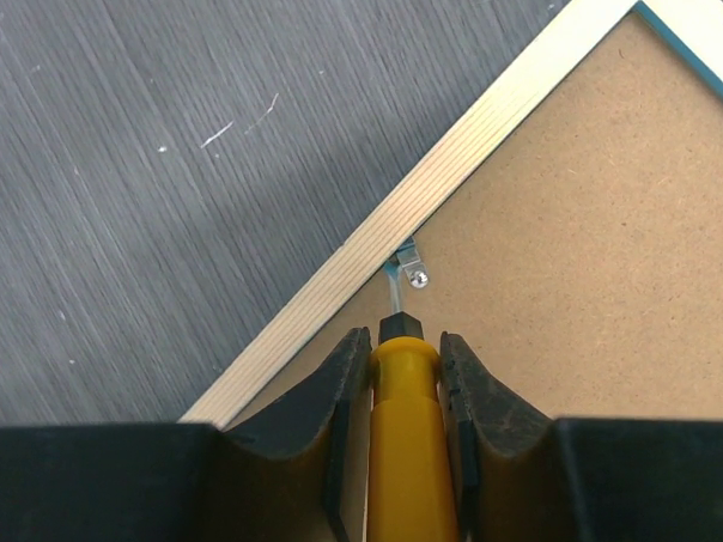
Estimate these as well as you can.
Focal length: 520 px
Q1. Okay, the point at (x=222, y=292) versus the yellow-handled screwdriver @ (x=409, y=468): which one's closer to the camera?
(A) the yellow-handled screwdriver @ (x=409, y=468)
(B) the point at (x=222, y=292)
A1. A

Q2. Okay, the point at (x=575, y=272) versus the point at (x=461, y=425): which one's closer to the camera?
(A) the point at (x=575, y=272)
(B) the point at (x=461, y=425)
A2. B

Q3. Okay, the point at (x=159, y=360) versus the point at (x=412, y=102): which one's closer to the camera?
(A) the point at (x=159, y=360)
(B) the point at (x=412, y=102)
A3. B

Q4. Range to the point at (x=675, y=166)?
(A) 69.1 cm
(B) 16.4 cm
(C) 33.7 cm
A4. B

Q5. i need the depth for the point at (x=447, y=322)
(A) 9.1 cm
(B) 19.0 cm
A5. B

